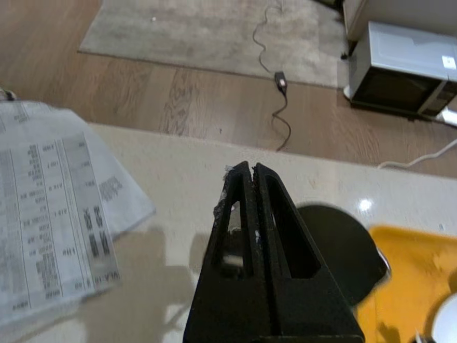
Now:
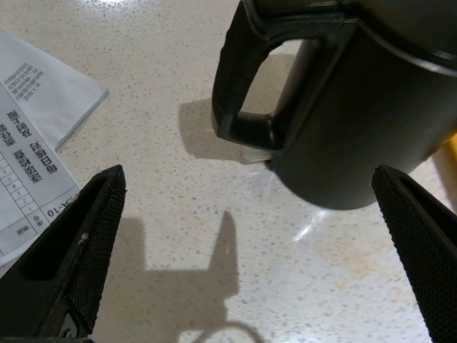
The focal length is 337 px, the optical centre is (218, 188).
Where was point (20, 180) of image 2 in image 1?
[87, 254]
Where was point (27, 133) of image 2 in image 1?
[100, 224]
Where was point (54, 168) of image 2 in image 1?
[108, 252]
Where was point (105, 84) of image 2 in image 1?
[155, 205]
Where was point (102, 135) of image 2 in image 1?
[143, 238]
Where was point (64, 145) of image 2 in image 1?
[119, 238]
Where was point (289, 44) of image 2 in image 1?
hidden
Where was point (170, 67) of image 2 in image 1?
[199, 205]
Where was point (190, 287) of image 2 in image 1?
out of view
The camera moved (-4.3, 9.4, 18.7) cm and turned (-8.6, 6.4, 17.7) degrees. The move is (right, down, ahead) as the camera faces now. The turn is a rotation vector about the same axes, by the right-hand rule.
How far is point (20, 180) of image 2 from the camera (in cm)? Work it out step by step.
Match in image 1: (87, 254)
Lens distortion: small
Corrected for the turn = (87, 254) rotated by (8.6, -6.4, -17.7) degrees = (66, 248)
Shift in y = 248 − 180 = 68 px
Pixels from centre = 248 − 188 = 60 px
Depth = (focal length × move down − pixels from centre × move ahead) / shift = (337 × 9.4 − 60 × 18.7) / 68 = (3167.8 − 1122) / 68 = 2045.8 / 68 = 30.1 cm
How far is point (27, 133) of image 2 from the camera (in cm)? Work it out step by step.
Match in image 1: (100, 224)
Lens distortion: small
Corrected for the turn = (100, 224) rotated by (8.6, -6.4, -17.7) degrees = (68, 216)
Shift in y = 216 − 133 = 83 px
Pixels from centre = 216 − 188 = 28 px
Depth = (focal length × move down − pixels from centre × move ahead) / shift = (337 × 9.4 − 28 × 18.7) / 83 = (3167.8 − 523.6) / 83 = 2644.2 / 83 = 31.9 cm
